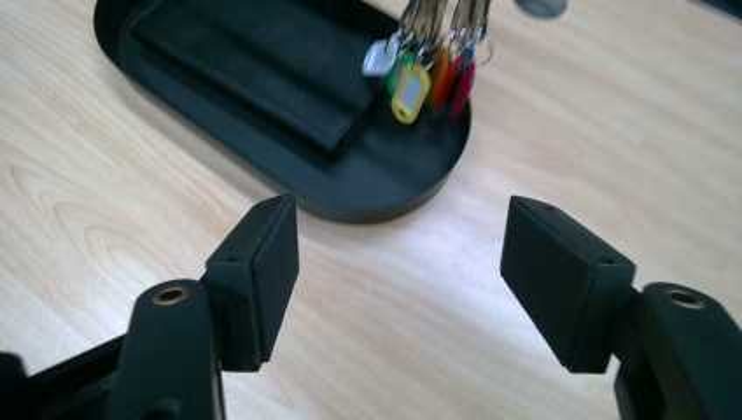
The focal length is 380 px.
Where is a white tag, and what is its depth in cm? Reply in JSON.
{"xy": [380, 60], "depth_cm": 27.0}
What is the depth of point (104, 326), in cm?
22.5
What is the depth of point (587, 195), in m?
0.270
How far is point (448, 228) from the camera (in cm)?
25.6
